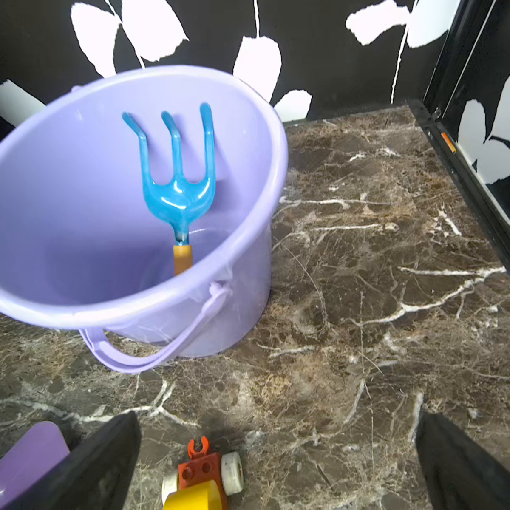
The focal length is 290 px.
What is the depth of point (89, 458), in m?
0.072
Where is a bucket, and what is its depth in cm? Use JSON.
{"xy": [2, 291], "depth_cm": 14.8}
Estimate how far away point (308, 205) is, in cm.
39.0
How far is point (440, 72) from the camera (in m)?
0.467
